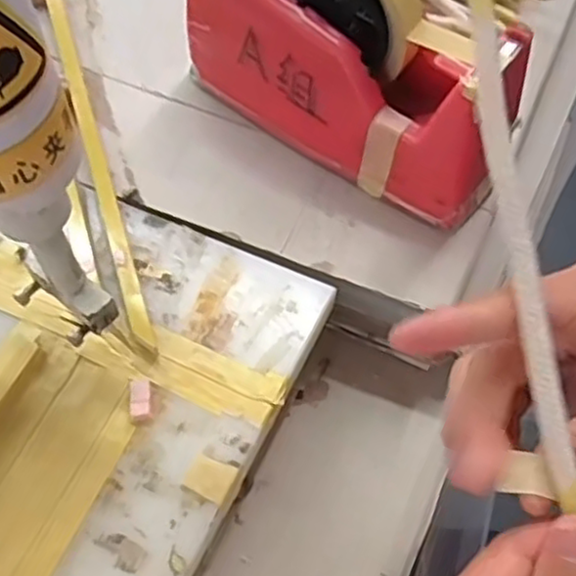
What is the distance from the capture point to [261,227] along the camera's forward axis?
420 millimetres

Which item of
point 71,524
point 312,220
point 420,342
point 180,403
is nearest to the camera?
point 420,342

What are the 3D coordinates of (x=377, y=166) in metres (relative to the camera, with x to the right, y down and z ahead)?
(0.052, -0.068, 0.415)

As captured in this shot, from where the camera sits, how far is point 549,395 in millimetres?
243

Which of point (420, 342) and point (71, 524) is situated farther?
point (71, 524)

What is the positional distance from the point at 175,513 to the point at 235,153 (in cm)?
22.5

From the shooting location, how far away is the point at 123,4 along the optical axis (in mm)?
524

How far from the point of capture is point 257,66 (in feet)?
1.39

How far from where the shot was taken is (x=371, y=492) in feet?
1.31

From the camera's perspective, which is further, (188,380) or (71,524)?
(188,380)

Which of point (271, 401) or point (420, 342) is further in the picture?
point (271, 401)

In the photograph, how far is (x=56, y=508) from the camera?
1.096ft

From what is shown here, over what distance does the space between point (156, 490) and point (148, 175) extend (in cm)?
19.6

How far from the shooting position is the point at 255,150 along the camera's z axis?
0.45 metres

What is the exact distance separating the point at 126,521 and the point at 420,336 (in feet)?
0.59

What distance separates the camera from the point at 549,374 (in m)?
0.24

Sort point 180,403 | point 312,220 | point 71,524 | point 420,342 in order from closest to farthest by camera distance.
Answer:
point 420,342 → point 71,524 → point 180,403 → point 312,220

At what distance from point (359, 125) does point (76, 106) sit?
0.18 m

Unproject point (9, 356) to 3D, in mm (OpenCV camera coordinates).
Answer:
(-147, 38, 374)

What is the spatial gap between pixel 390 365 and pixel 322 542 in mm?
118

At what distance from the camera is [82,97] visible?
462 mm

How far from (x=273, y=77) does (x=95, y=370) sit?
7.59 inches

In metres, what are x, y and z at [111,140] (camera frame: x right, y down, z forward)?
(-0.109, -0.089, 0.453)
